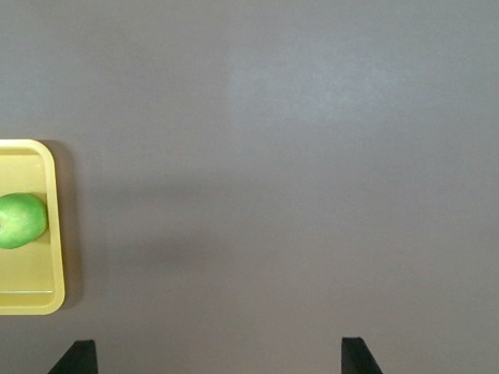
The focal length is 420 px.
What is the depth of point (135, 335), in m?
0.661
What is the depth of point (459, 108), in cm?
60.1
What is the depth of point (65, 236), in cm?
63.5
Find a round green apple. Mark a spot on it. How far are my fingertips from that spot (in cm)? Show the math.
Where the fingertips would meet: pixel (219, 346), depth ≈ 16.4 cm
Round green apple: pixel (14, 219), depth ≈ 56.1 cm
Ahead = object depth - fingertip depth = 56.1 - 16.4 = 39.7 cm
Right of the fingertips ≈ -30.6 cm
Down from the fingertips ≈ -2.6 cm
Straight-line distance = √(ahead² + right² + down²) = √(39.7² + (-30.6)² + (-2.6)²) = 50.2 cm
